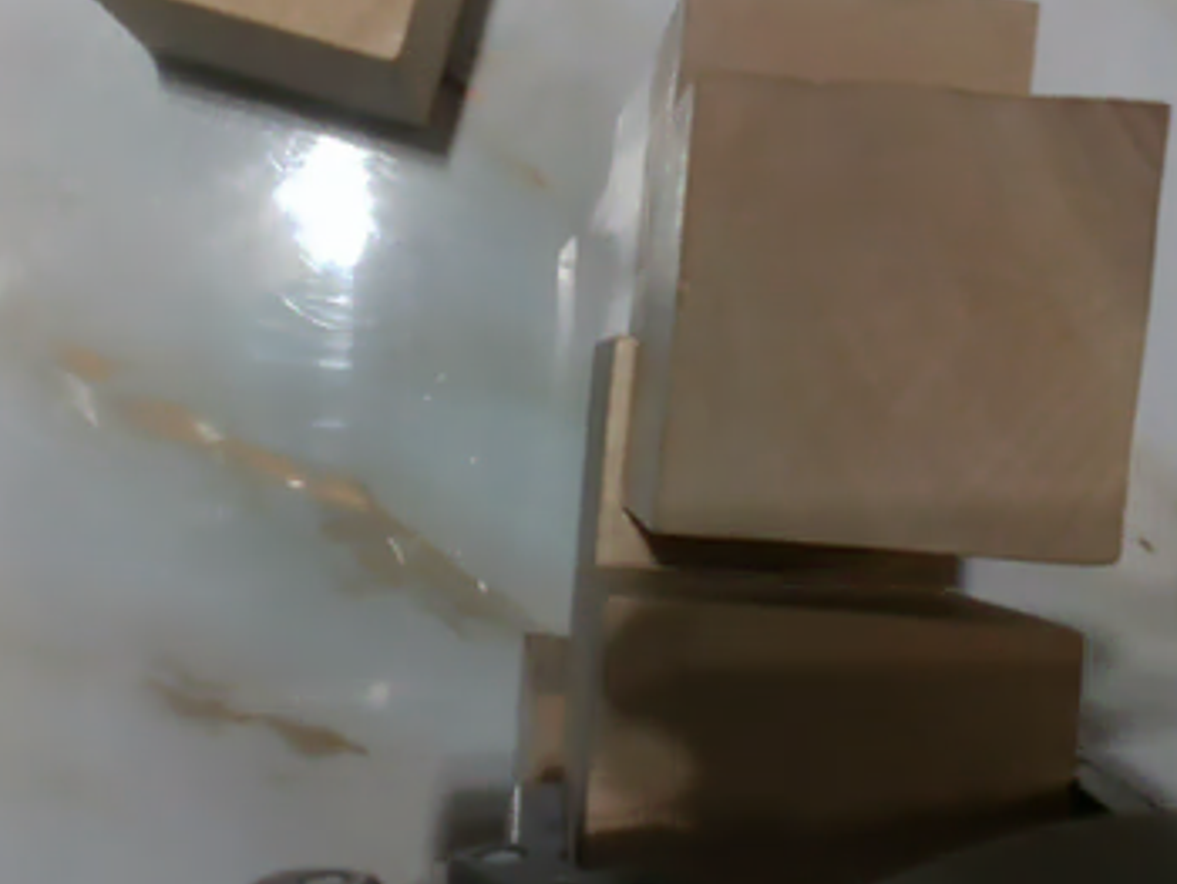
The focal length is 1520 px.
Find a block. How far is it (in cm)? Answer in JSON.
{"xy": [899, 243], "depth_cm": 18.8}
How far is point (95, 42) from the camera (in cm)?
30.0
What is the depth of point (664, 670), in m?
0.178
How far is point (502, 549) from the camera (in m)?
0.308
